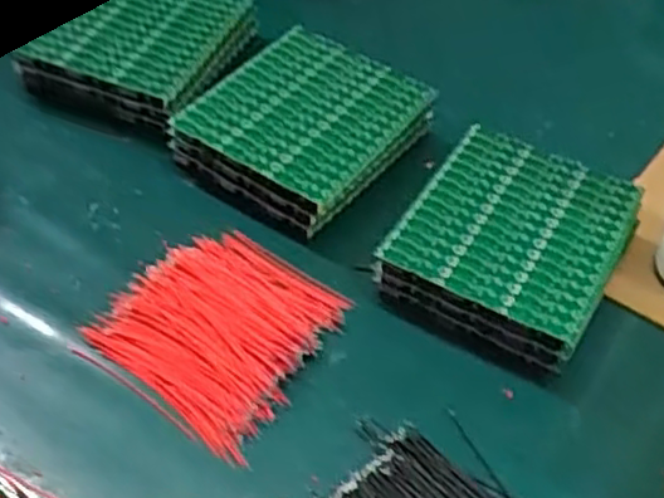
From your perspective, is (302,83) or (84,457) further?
(302,83)

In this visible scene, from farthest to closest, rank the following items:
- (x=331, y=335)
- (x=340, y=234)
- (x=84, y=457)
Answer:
(x=340, y=234), (x=331, y=335), (x=84, y=457)

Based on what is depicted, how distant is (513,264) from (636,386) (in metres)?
0.144

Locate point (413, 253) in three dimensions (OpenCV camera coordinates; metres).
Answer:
(0.048, 0.003, 0.511)

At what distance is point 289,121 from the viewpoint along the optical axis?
578 millimetres

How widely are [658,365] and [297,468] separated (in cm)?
25.7

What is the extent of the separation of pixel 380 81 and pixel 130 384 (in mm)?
273

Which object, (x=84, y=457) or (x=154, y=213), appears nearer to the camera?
(x=84, y=457)

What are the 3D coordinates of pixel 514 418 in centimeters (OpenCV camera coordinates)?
(10.3, 9.5, 48.3)

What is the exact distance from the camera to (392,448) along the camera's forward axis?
0.453 metres

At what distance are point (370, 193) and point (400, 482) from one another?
0.721ft

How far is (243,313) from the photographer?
0.498m

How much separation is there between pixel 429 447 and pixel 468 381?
0.053 m

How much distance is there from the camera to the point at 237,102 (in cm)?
59.4

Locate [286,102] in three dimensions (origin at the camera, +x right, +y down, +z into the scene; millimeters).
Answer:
(-31, -100, 593)

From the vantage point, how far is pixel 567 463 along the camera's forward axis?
0.462 m

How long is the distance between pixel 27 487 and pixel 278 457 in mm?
123

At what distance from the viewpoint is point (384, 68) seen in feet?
2.024

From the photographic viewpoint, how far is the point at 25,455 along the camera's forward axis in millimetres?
447

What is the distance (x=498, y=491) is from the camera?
44.4 cm

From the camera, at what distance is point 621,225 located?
0.533 metres

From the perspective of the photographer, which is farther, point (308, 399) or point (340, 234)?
point (340, 234)

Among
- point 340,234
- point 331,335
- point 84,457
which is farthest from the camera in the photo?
point 340,234
